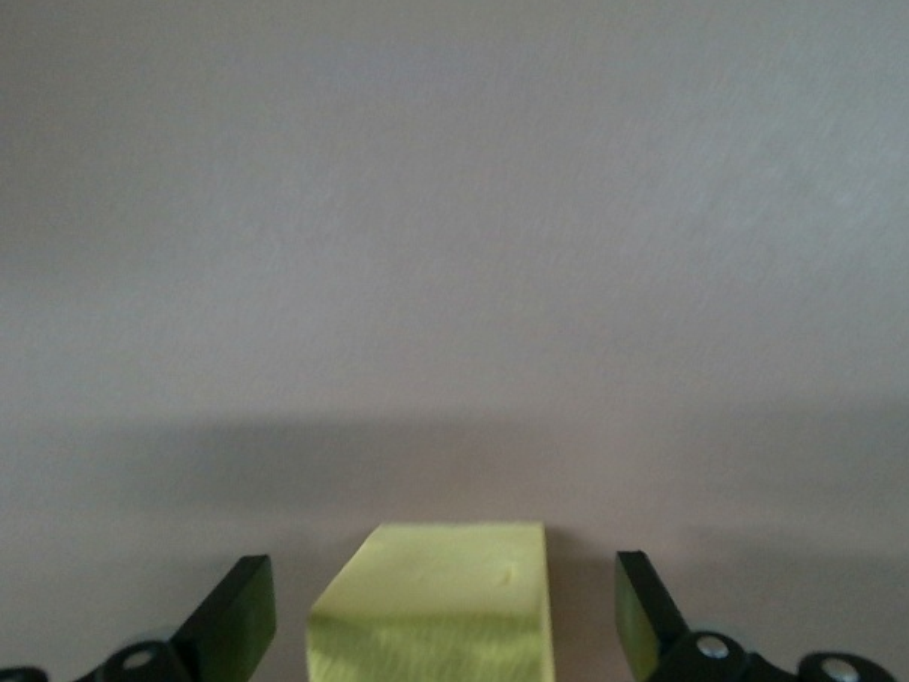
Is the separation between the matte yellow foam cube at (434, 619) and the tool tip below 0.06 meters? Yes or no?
yes
